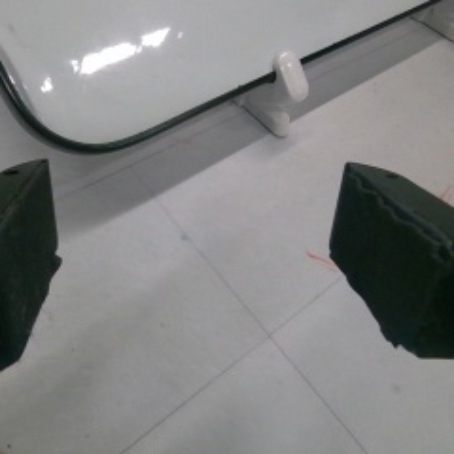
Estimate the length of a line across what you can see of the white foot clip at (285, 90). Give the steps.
Physical span ~ 3.2 cm
Edges: (259, 121), (304, 70)
Apparent span = sqrt((304 - 259)**2 + (121 - 70)**2) = 68 px
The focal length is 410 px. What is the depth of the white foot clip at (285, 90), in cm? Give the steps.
Distance from the camera = focal length * physical span / apparent span = 410 * 3.2 / 68 = 19.3 cm
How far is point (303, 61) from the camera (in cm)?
18.7
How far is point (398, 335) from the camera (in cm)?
8.5
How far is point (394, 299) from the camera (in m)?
0.085
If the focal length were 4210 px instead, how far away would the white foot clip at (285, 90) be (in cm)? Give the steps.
Distance from the camera = focal length * physical span / apparent span = 4210 * 3.2 / 68 = 198.1 cm
